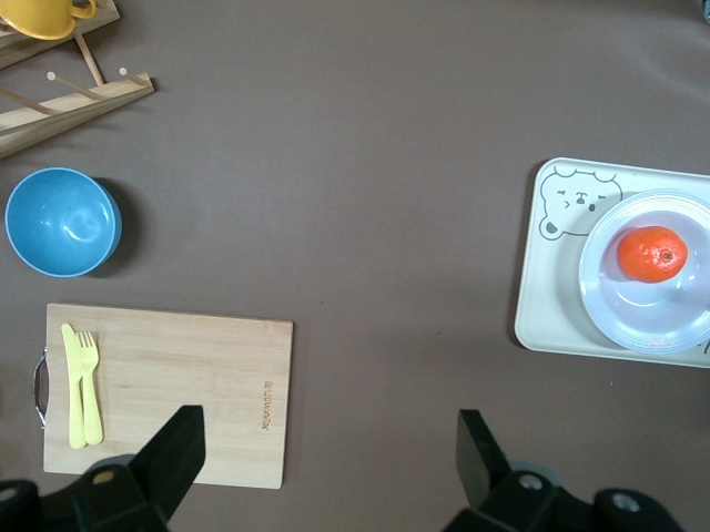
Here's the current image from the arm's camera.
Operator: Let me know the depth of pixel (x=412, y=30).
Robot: 568 millimeters.
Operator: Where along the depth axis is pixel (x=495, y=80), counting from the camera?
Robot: 576 millimeters.
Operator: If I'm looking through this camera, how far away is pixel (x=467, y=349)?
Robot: 606 millimeters.
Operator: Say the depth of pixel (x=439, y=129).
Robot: 580 millimeters.
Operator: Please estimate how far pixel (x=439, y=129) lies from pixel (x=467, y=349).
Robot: 307 millimeters.
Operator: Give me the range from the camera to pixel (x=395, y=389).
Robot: 608 millimeters.
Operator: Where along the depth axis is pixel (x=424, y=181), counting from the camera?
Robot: 585 millimeters.
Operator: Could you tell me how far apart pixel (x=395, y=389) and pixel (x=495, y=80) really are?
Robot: 446 millimeters.
